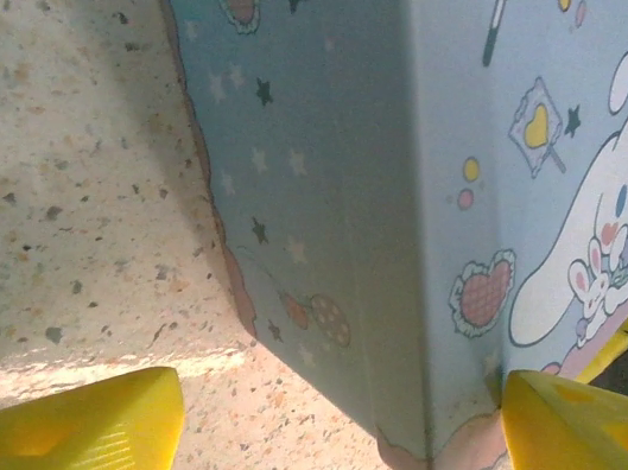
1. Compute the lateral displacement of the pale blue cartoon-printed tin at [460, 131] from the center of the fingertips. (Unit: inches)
Right: 0.6 inches.
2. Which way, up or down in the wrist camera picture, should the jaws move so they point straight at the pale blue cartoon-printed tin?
Up.
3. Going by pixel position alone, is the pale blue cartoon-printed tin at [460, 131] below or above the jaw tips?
Above.
